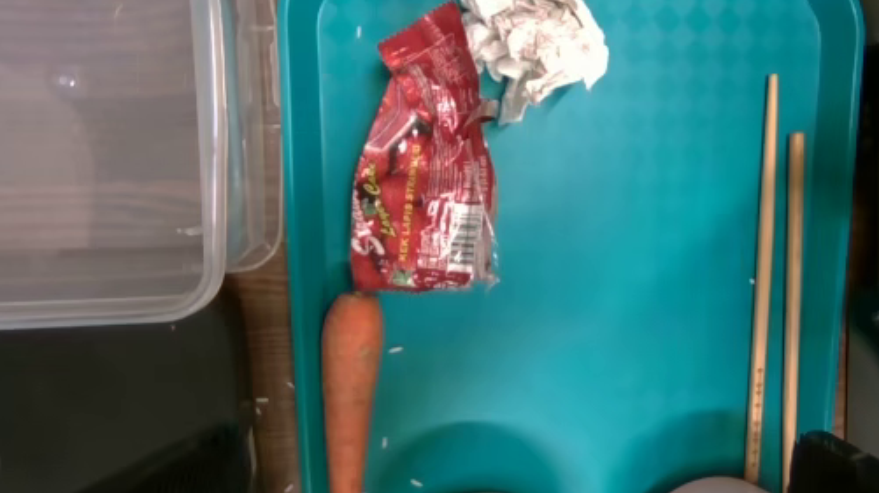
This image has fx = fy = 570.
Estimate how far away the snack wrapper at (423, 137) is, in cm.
27.2
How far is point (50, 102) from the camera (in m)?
0.270
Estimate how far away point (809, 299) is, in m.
0.338
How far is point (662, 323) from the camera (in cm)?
32.9
